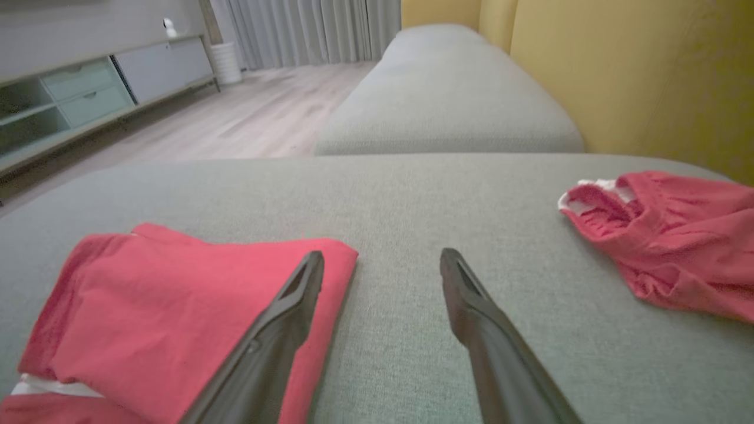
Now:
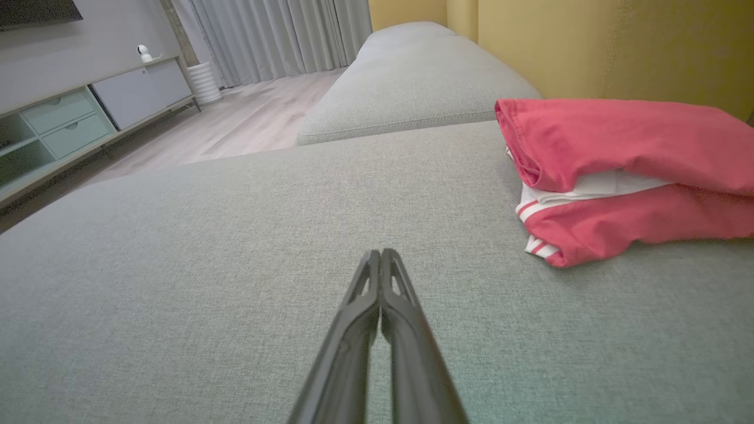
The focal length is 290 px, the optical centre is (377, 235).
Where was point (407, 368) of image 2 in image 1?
on the gripper
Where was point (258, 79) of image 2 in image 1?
[280, 64]
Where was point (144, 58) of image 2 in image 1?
[168, 32]
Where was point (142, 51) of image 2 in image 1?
[168, 25]
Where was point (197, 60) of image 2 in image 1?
[221, 39]
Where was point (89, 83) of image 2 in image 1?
[112, 54]
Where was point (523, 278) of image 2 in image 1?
[562, 375]
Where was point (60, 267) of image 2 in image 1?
[58, 274]
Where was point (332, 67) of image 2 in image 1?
[356, 59]
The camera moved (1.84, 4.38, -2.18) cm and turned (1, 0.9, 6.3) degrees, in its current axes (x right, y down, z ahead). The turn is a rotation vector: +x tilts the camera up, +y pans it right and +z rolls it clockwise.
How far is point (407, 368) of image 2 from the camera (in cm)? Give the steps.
Match in image 1: it moves with the camera, so can't triangulate
Depth by eye: about 6.1 cm
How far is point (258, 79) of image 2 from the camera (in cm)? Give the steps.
Match in image 1: (280, 64)
Lens distortion: small
With the camera's turn undone = (280, 64) rotated by (-1, -0.9, -6.3) degrees = (258, 82)
Disparity in y = 82 - 79 = 3 px, too small to triangulate
Depth by eye: about 357.4 cm
